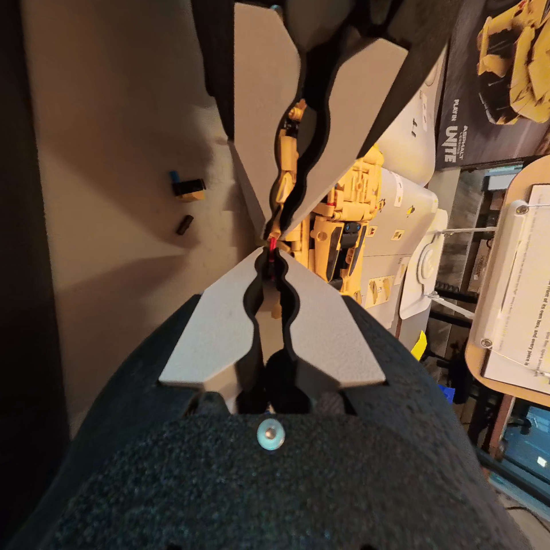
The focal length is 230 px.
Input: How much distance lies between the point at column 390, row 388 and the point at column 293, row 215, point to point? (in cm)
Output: It comes to 9.7 cm.
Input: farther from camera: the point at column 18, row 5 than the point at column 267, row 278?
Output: No.
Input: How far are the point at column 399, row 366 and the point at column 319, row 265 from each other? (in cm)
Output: Looks like 13.6 cm.
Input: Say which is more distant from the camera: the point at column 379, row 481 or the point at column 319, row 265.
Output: the point at column 319, row 265
